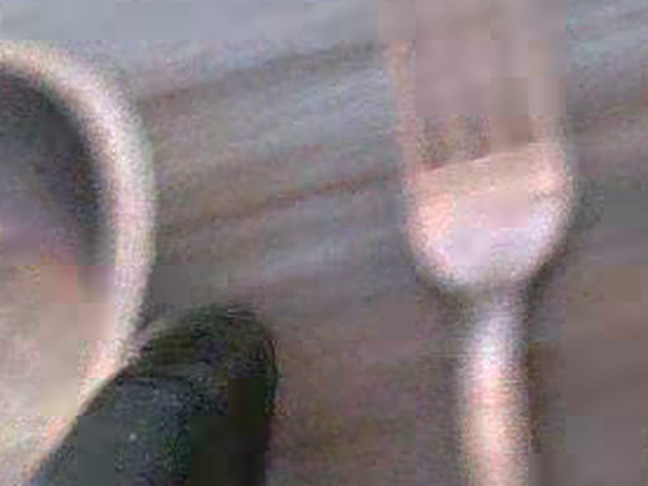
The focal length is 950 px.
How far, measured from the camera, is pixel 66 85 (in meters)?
0.14

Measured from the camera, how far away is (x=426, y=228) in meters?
0.13

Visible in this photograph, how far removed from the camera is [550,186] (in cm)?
12.8

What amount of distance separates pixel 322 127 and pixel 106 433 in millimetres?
89

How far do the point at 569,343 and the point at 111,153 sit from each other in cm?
6.2

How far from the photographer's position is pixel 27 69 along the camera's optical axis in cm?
14.6

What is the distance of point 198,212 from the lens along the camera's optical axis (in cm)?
15.6

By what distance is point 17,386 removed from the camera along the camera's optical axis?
140mm

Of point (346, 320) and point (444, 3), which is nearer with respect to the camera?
point (346, 320)

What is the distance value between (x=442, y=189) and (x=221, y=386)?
5.3cm

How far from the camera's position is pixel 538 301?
11.6 cm

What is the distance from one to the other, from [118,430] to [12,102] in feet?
0.28

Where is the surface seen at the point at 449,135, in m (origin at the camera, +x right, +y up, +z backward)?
(0.019, 0.016, -0.143)

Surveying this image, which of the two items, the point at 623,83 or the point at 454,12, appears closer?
the point at 623,83

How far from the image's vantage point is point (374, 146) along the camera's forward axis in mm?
148

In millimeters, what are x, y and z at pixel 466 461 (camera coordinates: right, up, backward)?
(16, -25, -106)

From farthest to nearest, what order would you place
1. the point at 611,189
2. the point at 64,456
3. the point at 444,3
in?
the point at 444,3
the point at 611,189
the point at 64,456

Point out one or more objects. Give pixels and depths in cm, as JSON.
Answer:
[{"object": "thin silver metal fork", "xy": [487, 329], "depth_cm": 11.6}]
